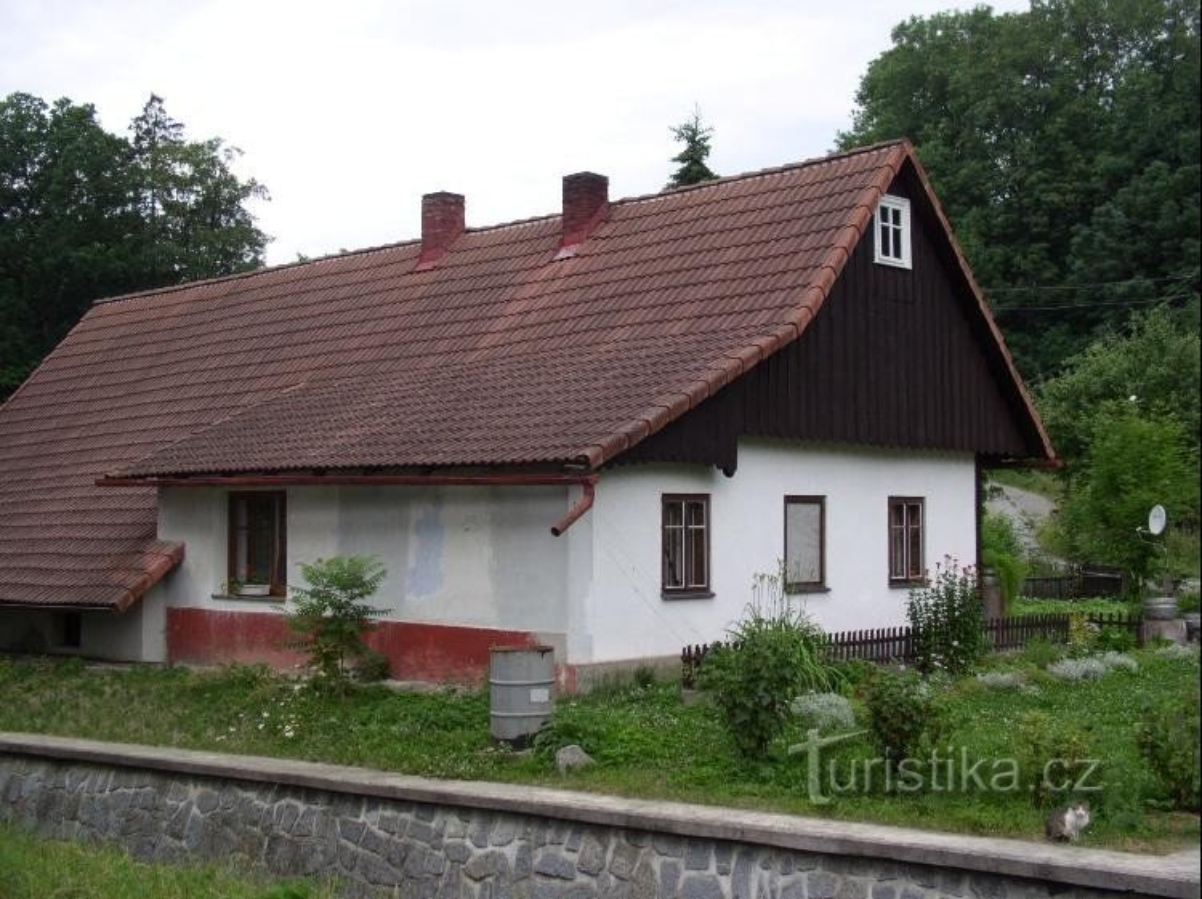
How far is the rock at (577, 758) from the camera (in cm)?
1230.5
